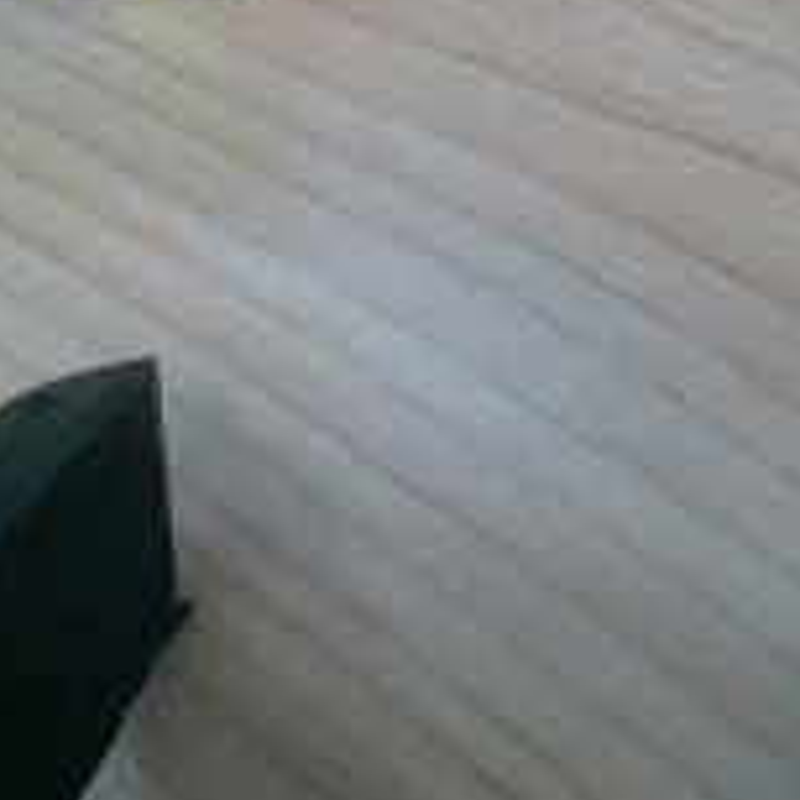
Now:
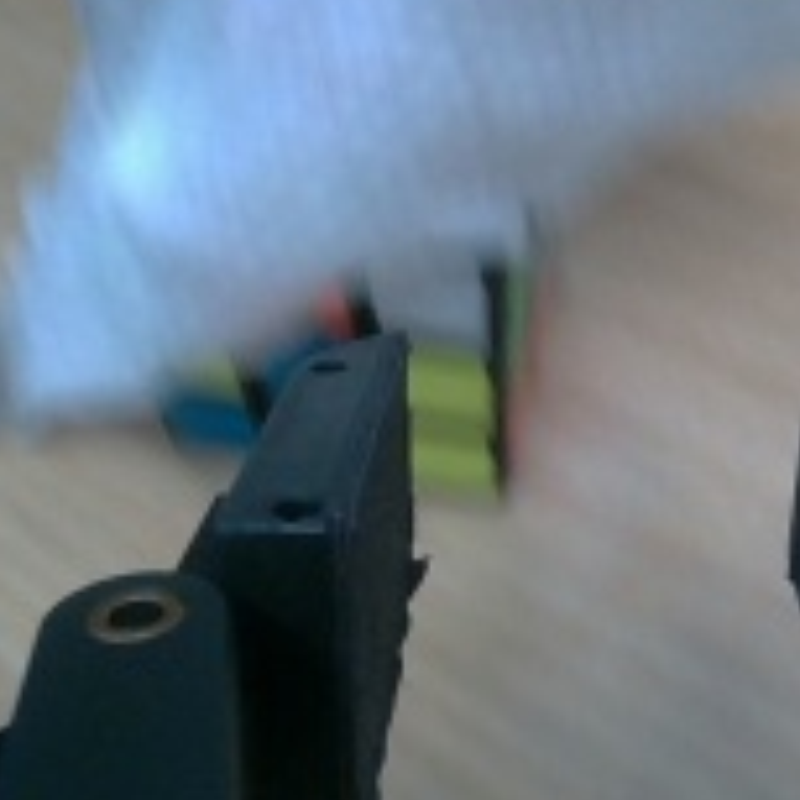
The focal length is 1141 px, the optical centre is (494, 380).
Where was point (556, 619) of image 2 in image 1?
[276, 96]
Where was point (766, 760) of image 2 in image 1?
[531, 240]
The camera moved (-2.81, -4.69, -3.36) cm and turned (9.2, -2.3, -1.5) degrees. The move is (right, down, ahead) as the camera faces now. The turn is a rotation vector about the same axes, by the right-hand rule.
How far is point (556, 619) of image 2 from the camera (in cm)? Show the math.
Match in image 1: (276, 96)
Lens distortion: small
Corrected for the turn = (276, 96) rotated by (-9.2, 2.3, 1.5) degrees = (333, 281)
Parallax in y = 281 − 619 = -338 px
Pixels from centre = 281 − 380 = -99 px
Depth = (focal length × move down − pixels from centre × move ahead) ÷ parallax = (1141 × (-4.69) − (-99) × (-3.36)) ÷ (-338) = (-5351.29 − 332.64) ÷ (-338) = -5683.93 ÷ (-338) = 16.8 cm
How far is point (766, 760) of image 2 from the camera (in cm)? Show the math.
Match in image 1: (531, 240)
Lens distortion: small
Corrected for the turn = (531, 240) rotated by (-9.2, 2.3, 1.5) degrees = (578, 425)
Parallax in y = 425 − 760 = -335 px
Pixels from centre = 425 − 380 = 45 px
Depth = (focal length × move down − pixels from centre × move ahead) ÷ parallax = (1141 × (-4.69) − 45 × (-3.36)) ÷ (-335) = (-5351.29 − (-151.2)) ÷ (-335) = -5200.09 ÷ (-335) = 15.5 cm
